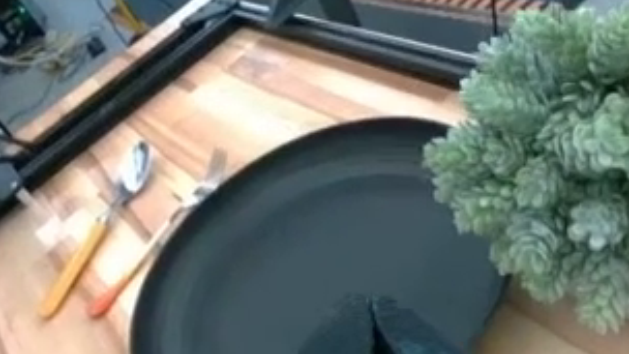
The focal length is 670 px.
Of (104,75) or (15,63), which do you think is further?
(15,63)

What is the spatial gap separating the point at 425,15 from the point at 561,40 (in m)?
2.13

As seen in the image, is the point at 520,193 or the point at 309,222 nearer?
the point at 520,193

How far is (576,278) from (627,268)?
2.0cm

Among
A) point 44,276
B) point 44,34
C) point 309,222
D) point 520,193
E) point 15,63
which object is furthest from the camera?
point 44,34

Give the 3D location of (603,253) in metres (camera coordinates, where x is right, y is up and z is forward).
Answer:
(0.113, -0.030, 0.262)

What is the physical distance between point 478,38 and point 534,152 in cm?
188.7

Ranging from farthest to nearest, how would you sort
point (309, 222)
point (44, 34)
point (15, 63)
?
1. point (44, 34)
2. point (15, 63)
3. point (309, 222)

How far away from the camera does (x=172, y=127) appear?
2.240ft

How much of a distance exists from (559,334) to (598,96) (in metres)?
0.13

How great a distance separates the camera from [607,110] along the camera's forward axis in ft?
0.84

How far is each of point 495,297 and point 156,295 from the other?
232 mm

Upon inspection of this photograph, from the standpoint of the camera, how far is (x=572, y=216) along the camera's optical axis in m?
0.26

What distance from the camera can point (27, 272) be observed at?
23.42 inches

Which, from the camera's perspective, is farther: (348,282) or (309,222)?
(309,222)

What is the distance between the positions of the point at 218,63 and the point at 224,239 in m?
0.32

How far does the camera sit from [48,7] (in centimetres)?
441.0

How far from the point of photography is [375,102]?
556 mm

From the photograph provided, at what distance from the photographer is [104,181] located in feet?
2.16

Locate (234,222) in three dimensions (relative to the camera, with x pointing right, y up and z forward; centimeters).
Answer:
(-5.9, -3.4, 49.2)

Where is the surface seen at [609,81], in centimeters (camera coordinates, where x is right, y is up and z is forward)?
(11.5, 3.7, 26.4)

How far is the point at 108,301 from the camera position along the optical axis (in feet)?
1.68

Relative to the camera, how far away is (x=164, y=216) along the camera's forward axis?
564 millimetres
